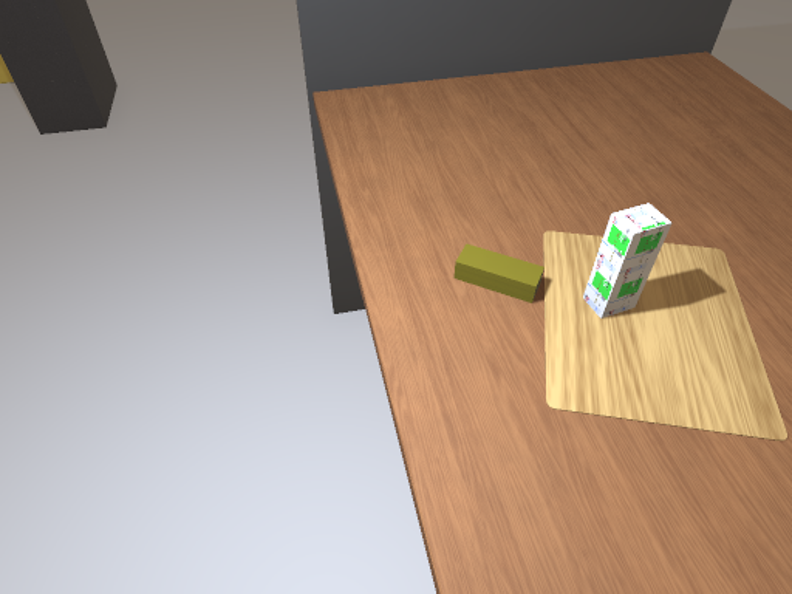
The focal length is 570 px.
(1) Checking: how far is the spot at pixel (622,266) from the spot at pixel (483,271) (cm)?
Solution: 17 centimeters
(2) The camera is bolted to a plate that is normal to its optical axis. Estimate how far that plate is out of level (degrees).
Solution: 44 deg
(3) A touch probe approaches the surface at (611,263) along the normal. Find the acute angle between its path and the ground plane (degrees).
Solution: 0 deg
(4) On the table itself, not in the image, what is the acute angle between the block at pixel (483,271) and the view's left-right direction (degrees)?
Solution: 26 deg
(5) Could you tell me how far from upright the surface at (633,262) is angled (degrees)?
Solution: 0 deg
